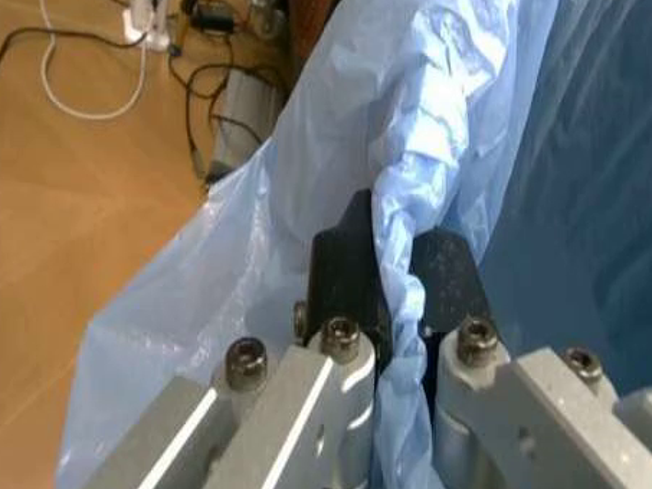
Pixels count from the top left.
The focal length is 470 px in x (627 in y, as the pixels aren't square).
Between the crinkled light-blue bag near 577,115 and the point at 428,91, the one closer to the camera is the point at 428,91.
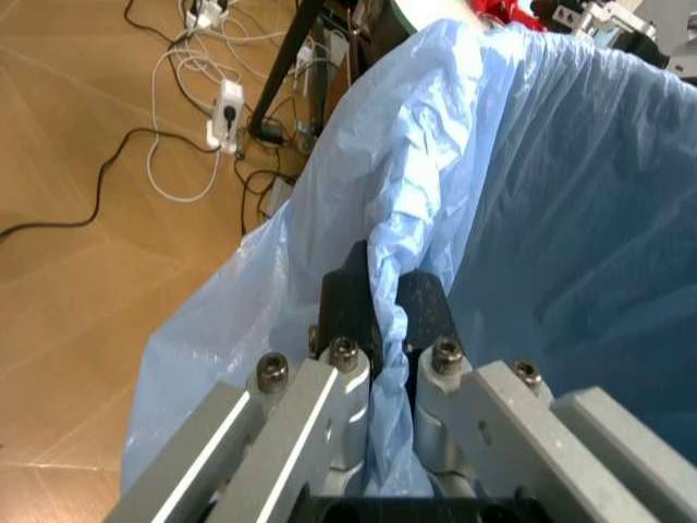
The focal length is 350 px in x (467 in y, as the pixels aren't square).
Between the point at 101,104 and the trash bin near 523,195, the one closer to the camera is the trash bin near 523,195.
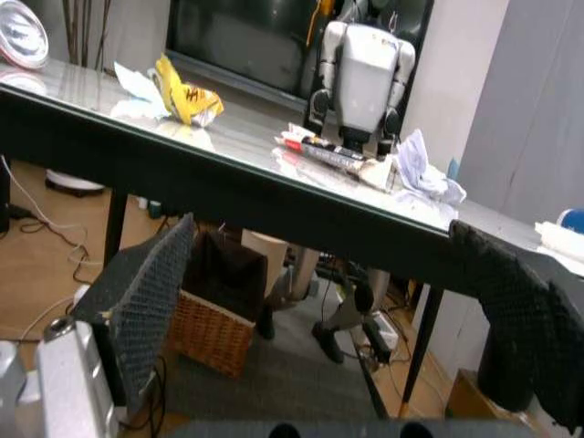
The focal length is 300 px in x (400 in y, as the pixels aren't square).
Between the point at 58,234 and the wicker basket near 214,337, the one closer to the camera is the wicker basket near 214,337.
